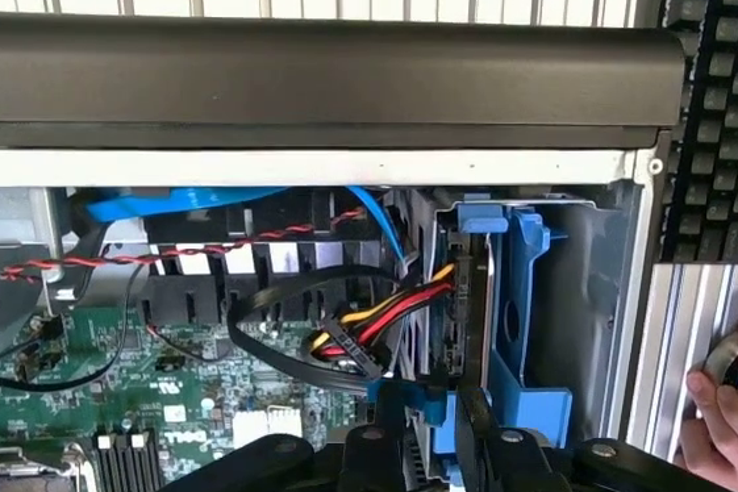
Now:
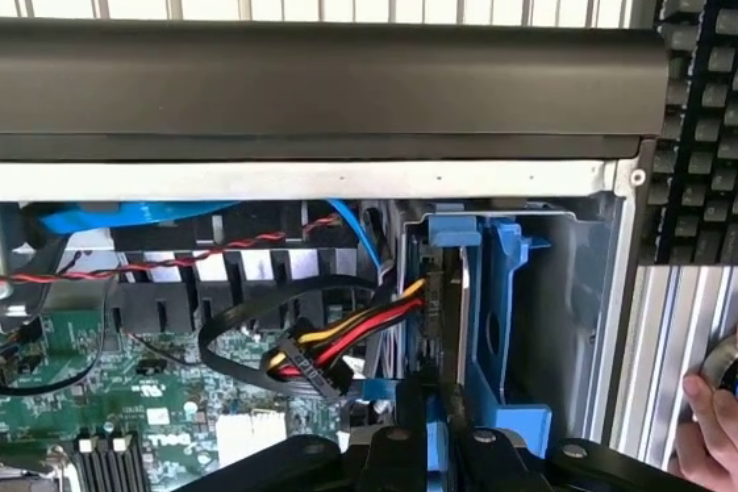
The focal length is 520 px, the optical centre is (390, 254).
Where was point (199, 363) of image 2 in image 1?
[216, 360]
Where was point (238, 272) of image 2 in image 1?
[265, 265]
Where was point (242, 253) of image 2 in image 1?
[270, 245]
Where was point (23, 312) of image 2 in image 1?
[71, 295]
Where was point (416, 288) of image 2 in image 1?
[446, 273]
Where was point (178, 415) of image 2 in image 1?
[194, 412]
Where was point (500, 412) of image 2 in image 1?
[523, 395]
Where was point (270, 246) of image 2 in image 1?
[297, 238]
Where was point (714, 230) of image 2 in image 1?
[717, 229]
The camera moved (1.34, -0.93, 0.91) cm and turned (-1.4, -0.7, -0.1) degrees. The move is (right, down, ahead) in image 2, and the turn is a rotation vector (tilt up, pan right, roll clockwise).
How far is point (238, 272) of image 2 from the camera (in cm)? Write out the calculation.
Same point in image 1: (265, 265)
Lens distortion: small
With the camera's turn undone = (265, 265) rotated by (1.4, 0.7, 0.1) degrees = (272, 252)
Shift in x = 272 - 238 = 34 px
Pixels from centre = 272 - 390 = -118 px
Depth = (focal length * move right - pixels from centre * move ahead) / shift = (520 * 1.34 - (-118) * 0.91) / 34 = (696.8 - (-107.38)) / 34 = 804.18 / 34 = 23.7 cm
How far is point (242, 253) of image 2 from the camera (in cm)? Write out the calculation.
Same point in image 1: (270, 245)
Lens distortion: small
With the camera's turn undone = (270, 245) rotated by (1.4, 0.7, 0.1) degrees = (277, 232)
Shift in x = 277 - 242 = 35 px
Pixels from centre = 277 - 390 = -113 px
Depth = (focal length * move right - pixels from centre * move ahead) / shift = (520 * 1.34 - (-113) * 0.91) / 35 = (696.8 - (-102.83)) / 35 = 799.63 / 35 = 22.8 cm
